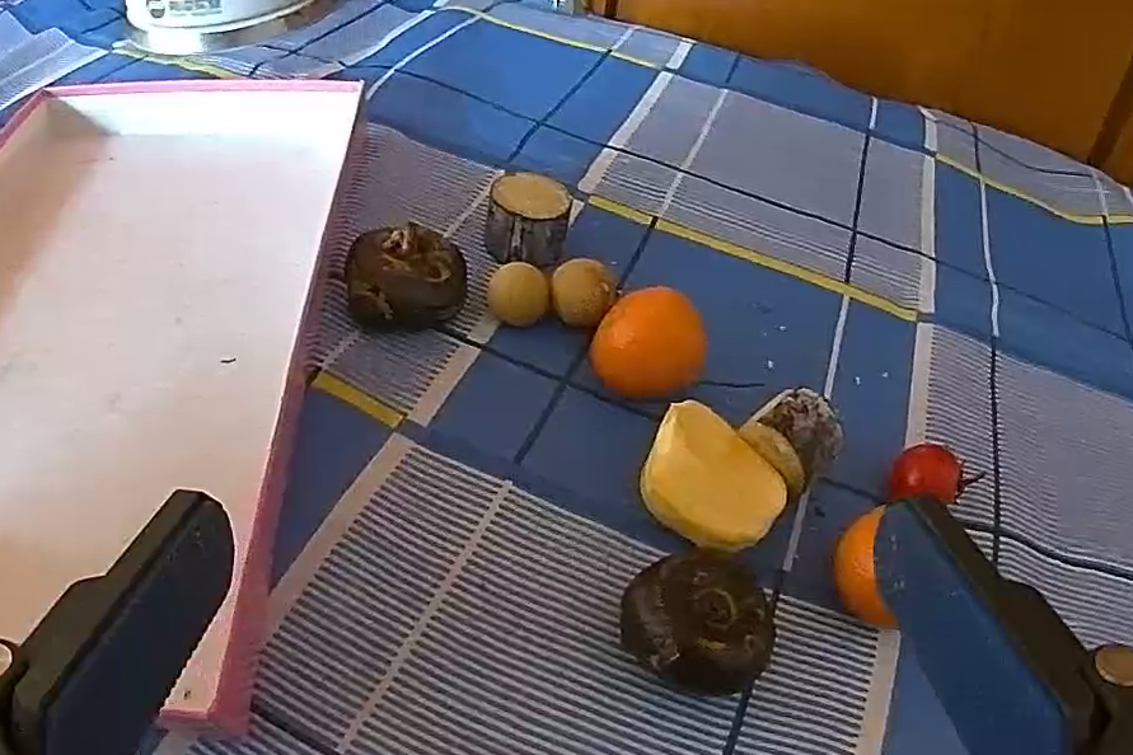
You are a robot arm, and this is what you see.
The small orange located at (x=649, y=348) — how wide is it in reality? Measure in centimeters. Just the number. 3.9
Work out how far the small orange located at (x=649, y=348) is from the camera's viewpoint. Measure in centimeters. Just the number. 26.0
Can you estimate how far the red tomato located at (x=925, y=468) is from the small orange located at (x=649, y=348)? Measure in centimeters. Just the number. 10.6
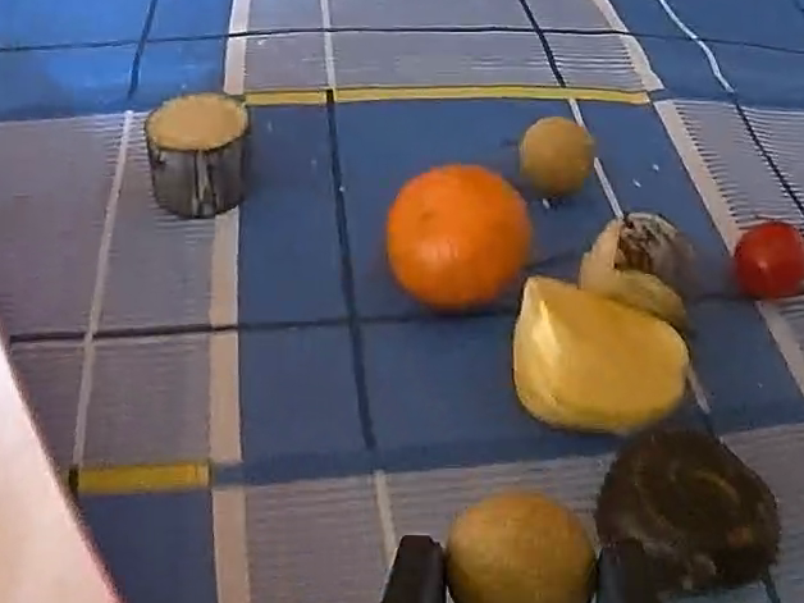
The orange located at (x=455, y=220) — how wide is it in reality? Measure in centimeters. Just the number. 4.0
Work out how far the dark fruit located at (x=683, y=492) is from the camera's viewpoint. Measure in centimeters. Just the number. 17.8
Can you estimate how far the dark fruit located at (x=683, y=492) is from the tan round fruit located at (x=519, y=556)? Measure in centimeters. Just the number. 7.9
